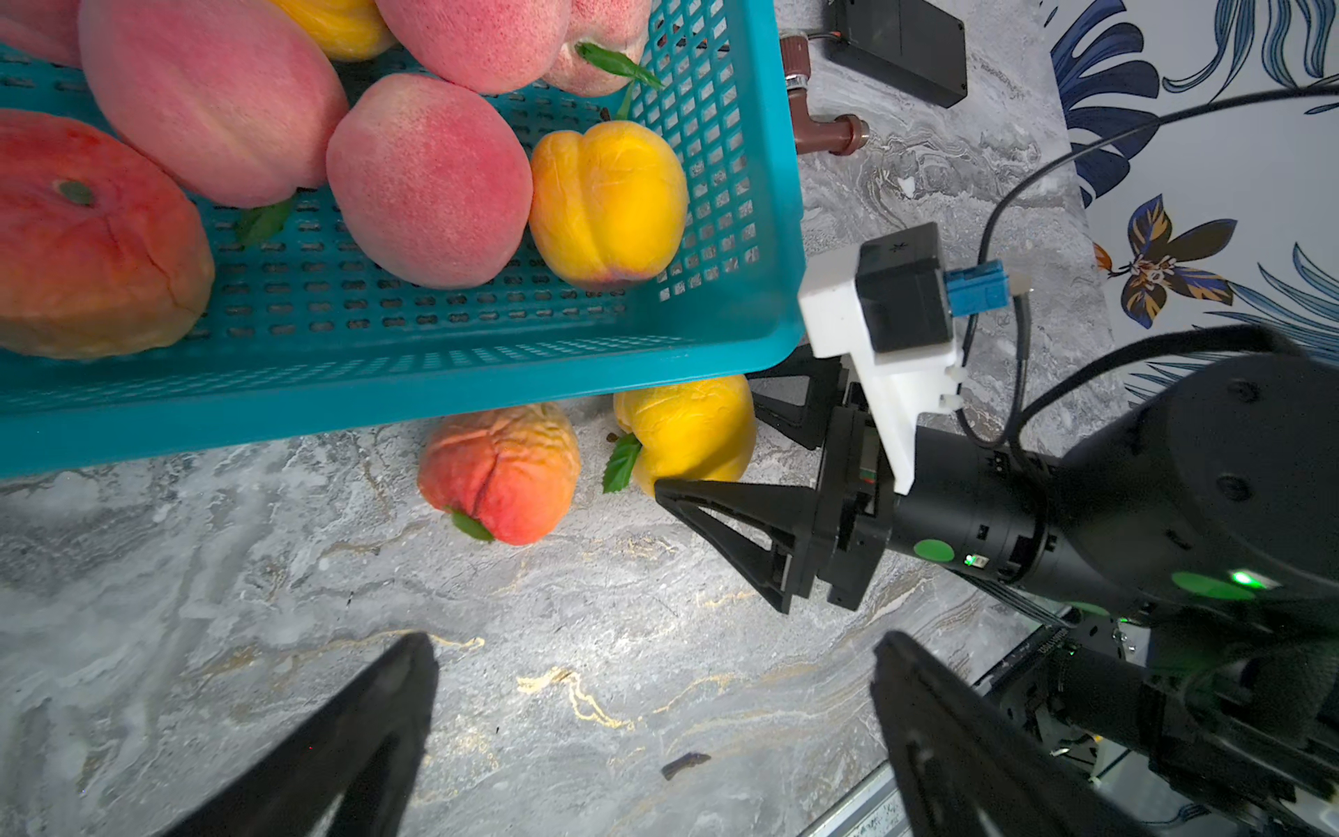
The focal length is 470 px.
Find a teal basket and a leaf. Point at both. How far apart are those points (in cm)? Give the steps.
Teal basket: pixel (323, 344), depth ~ 22.1 cm
Leaf: pixel (602, 59), depth ~ 23.8 cm
Difference across the image ~ 18.9 cm
Depth difference = 23.8 - 22.1 = 1.7 cm
Straight-line distance = sqrt(difference across the image**2 + depth difference**2) = sqrt(18.9**2 + 1.7**2) = 19.0 cm
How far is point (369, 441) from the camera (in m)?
0.23
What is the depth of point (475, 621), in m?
0.24
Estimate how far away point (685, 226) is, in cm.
25.9
